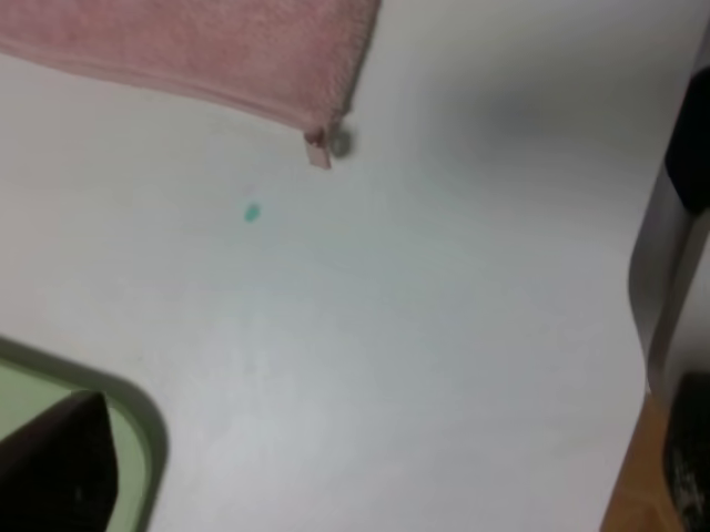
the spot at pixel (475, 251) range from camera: 291 mm
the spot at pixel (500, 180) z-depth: 286 mm
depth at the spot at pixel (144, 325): 312 mm
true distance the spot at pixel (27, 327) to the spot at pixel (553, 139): 252 mm
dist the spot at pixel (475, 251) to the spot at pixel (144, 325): 154 mm
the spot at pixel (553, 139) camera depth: 281 mm
